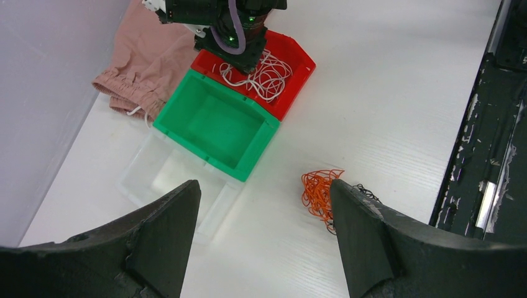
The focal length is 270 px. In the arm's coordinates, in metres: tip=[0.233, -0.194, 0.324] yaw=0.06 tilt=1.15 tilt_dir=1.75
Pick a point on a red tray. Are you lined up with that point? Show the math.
Red tray: pixel (286, 49)
Spot straight below the gripper: (314, 205)
Gap right in the picture ≈ -0.032 m
Gap up in the picture ≈ 0.267 m
Picture right, in the arm's axes = (cos(yaw), sin(yaw)) = (cos(0.06), sin(0.06)) = (0.998, 0.060)
Picture up, in the arm's axes = (-sin(yaw), cos(yaw)) = (-0.060, 0.998)
Move = gap right × picture right + gap up × picture up = -0.032 × (0.998, 0.060) + 0.267 × (-0.060, 0.998) = (-0.048, 0.265) m
Goal = tip + move = (0.233, -0.194) + (-0.048, 0.265) = (0.185, 0.071) m
Distance to move = √((-0.048)² + 0.265²) = 0.269 m
Lined up (within 0.02 m)? 0.269 ≥ 0.02, so no
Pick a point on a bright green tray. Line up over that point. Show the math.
Bright green tray: pixel (211, 119)
Spot straight below the gripper: (314, 205)
Gap right in the picture ≈ -0.191 m
Gap up in the picture ≈ 0.170 m
Picture right, in the arm's axes = (cos(yaw), sin(yaw)) = (cos(0.06), sin(0.06)) = (0.998, 0.060)
Picture up, in the arm's axes = (-sin(yaw), cos(yaw)) = (-0.060, 0.998)
Move = gap right × picture right + gap up × picture up = -0.191 × (0.998, 0.060) + 0.170 × (-0.060, 0.998) = (-0.201, 0.158) m
Goal = tip + move = (0.233, -0.194) + (-0.201, 0.158) = (0.032, -0.036) m
Distance to move = √((-0.201)² + 0.158²) = 0.256 m
Lined up before the move (within 0.02 m)? 0.256 ≥ 0.02, so no
